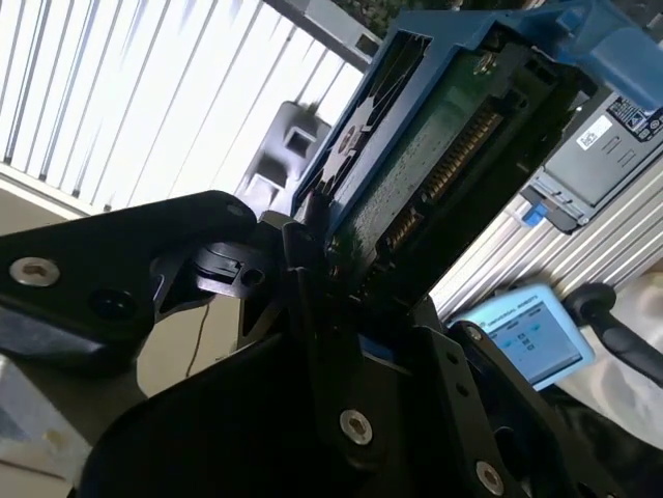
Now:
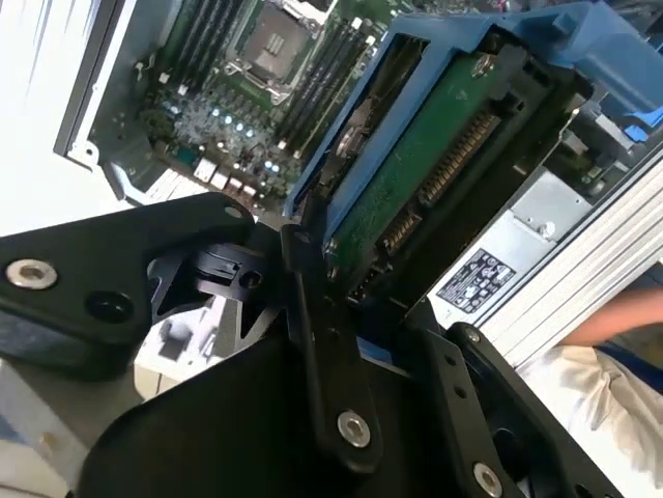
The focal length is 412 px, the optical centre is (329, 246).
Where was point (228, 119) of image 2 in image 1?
out of view
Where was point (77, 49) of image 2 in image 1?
out of view
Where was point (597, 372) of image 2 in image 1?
out of view
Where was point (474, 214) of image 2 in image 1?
on the gripper
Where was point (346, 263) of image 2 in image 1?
moved
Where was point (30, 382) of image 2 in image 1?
on the gripper
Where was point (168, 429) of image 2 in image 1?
on the gripper
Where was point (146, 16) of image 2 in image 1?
out of view
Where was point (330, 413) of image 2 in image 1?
on the gripper
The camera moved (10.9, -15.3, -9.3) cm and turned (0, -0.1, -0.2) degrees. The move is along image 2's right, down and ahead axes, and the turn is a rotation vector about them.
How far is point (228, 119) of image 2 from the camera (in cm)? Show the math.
Match in image 1: out of view, so can't triangulate
Depth ≈ 45.5 cm
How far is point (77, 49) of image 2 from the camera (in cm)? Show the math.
Match in image 1: out of view, so can't triangulate
Depth ≈ 30.4 cm
